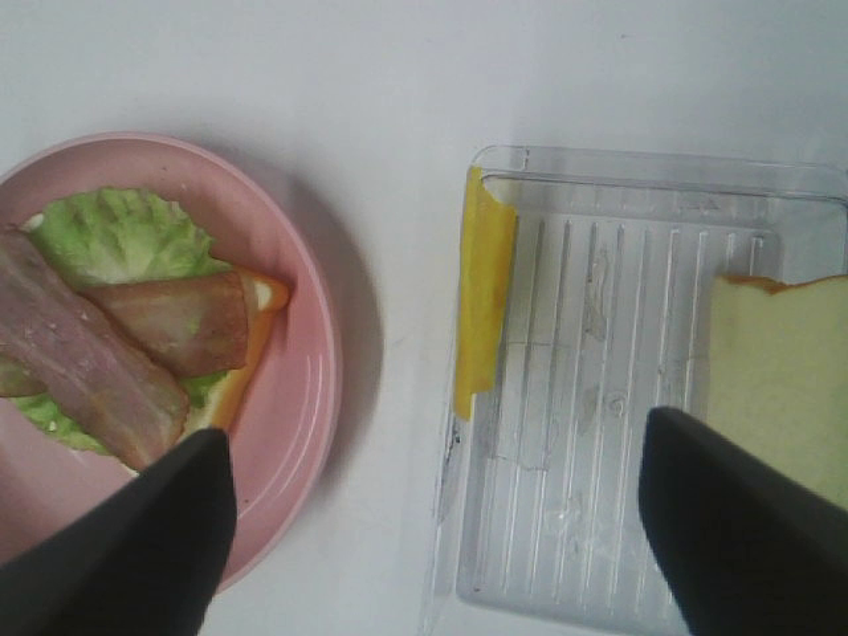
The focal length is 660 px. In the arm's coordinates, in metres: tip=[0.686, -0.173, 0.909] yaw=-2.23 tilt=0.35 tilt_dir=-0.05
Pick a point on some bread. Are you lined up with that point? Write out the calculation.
Bread: at (778, 337)
Spot straight below the gripper: (490, 341)
Gap right in the picture ≈ 0.098 m
Gap up in the picture ≈ 0.010 m
Picture right, in the arm's axes = (cos(yaw), sin(yaw)) = (cos(-2.23), sin(-2.23)) = (-0.612, -0.790)
Picture up, in the arm's axes = (-sin(yaw), cos(yaw)) = (0.790, -0.612)
Move = gap right · picture right + gap up · picture up = 0.098 · (-0.612, -0.790) + 0.010 · (0.790, -0.612) = (-0.052, -0.084) m
New position = tip + move = (0.686, -0.173) + (-0.052, -0.084) = (0.634, -0.257) m
Length of the move = √((-0.052)² + (-0.084)²) = 0.099 m
Lined up (within 0.02 m)? 0.099 ≥ 0.02, so no
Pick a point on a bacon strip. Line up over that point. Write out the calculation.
Bacon strip: at (125, 400)
Spot straight below the gripper: (490, 341)
Gap right in the picture ≈ -0.154 m
Gap up in the picture ≈ -0.030 m
Picture right, in the arm's axes = (cos(yaw), sin(yaw)) = (cos(-2.23), sin(-2.23)) = (-0.612, -0.790)
Picture up, in the arm's axes = (-sin(yaw), cos(yaw)) = (0.790, -0.612)
Move = gap right · picture right + gap up · picture up = -0.154 · (-0.612, -0.790) + (-0.030) · (0.790, -0.612) = (0.071, 0.140) m
New position = tip + move = (0.686, -0.173) + (0.071, 0.140) = (0.757, -0.033) m
Length of the move = √(0.071² + 0.140²) = 0.157 m
Lined up before the move (within 0.02 m)? 0.157 ≥ 0.02, so no
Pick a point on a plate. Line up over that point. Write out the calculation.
Plate: at (281, 433)
Spot straight below the gripper: (490, 341)
Gap right in the picture ≈ -0.094 m
Gap up in the picture ≈ -0.048 m
Picture right, in the arm's axes = (cos(yaw), sin(yaw)) = (cos(-2.23), sin(-2.23)) = (-0.612, -0.790)
Picture up, in the arm's axes = (-sin(yaw), cos(yaw)) = (0.790, -0.612)
Move = gap right · picture right + gap up · picture up = -0.094 · (-0.612, -0.790) + (-0.048) · (0.790, -0.612) = (0.020, 0.104) m
New position = tip + move = (0.686, -0.173) + (0.020, 0.104) = (0.706, -0.069) m
Length of the move = √(0.020² + 0.104²) = 0.106 m
Lined up before the move (within 0.02 m)? 0.106 ≥ 0.02, so no
